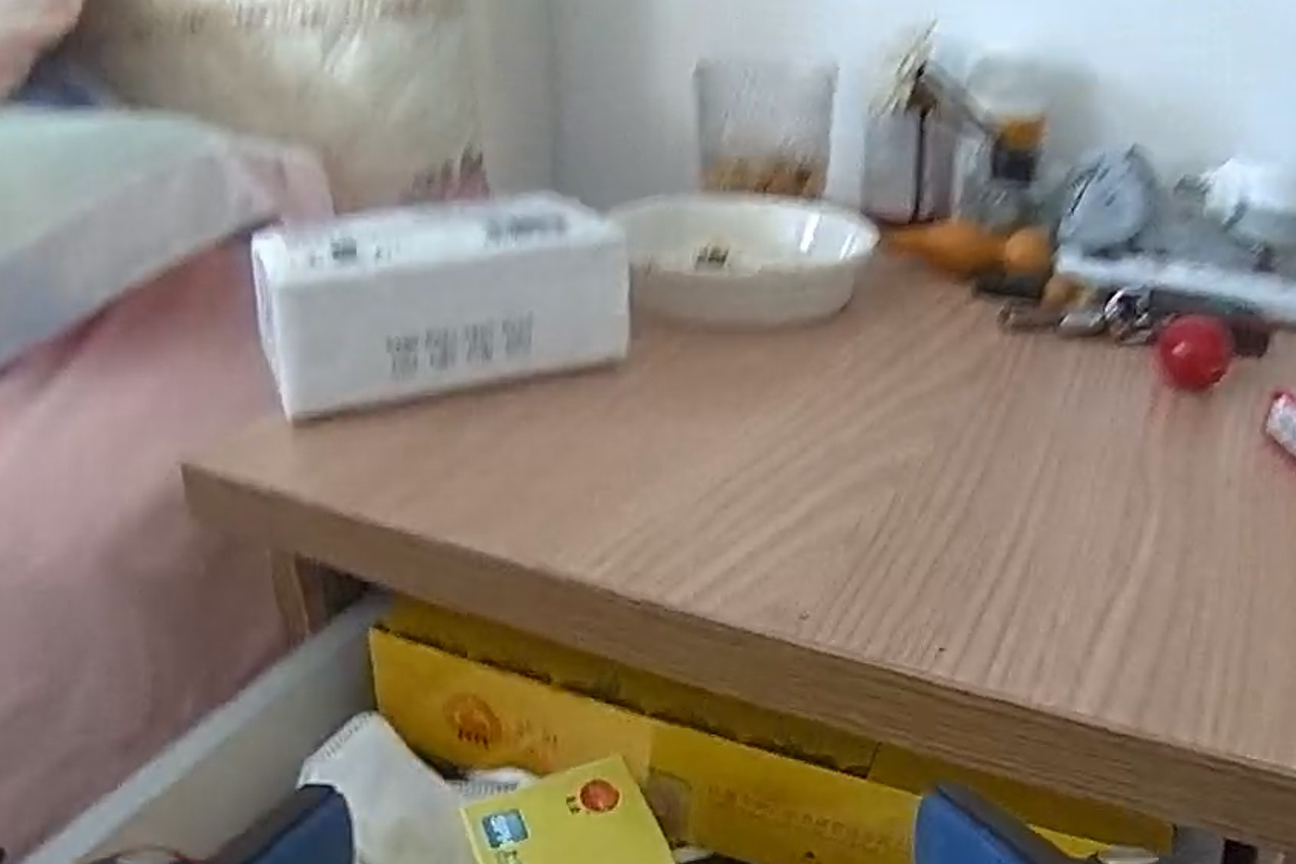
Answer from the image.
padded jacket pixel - no padded jacket in view
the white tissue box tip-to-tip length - 0.139 m
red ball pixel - 1191,351
